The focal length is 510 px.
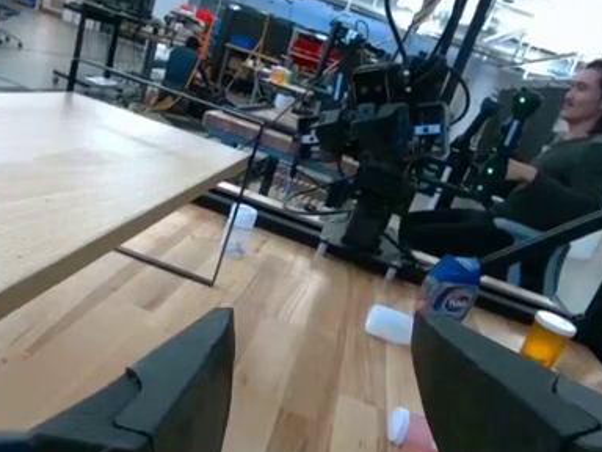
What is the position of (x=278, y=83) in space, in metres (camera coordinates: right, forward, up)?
(-0.106, 2.346, 0.646)

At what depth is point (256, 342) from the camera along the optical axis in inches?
18.20

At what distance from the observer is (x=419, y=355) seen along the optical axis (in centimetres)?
10.1

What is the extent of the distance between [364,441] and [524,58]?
382.8cm

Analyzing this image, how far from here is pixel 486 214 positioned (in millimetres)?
710

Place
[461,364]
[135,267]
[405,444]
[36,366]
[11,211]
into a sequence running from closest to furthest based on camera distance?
[461,364] < [11,211] < [36,366] < [405,444] < [135,267]

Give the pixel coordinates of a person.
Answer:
(574, 156)

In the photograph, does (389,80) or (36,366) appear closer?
(36,366)

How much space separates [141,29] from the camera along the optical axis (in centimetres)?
410.2

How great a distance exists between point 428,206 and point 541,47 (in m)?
3.455

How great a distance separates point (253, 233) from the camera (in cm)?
74.1

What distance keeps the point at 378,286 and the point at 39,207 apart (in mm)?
529

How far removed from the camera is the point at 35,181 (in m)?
0.251

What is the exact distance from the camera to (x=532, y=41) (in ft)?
11.949

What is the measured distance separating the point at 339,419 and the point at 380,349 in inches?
5.74

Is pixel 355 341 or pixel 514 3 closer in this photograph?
pixel 355 341

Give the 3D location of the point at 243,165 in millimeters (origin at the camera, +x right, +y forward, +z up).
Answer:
(-53, 467, 55)

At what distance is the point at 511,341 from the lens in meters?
0.667
